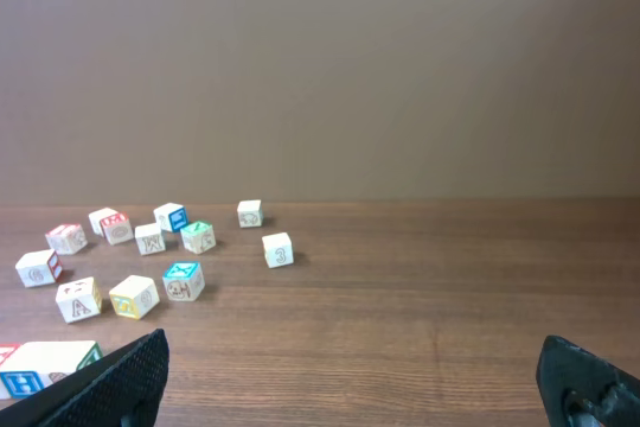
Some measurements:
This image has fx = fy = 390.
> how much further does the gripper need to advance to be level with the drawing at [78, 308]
about 0.23 meters
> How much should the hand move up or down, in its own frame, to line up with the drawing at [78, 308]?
0.17 meters down
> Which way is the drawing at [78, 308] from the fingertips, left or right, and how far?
0.27 meters left
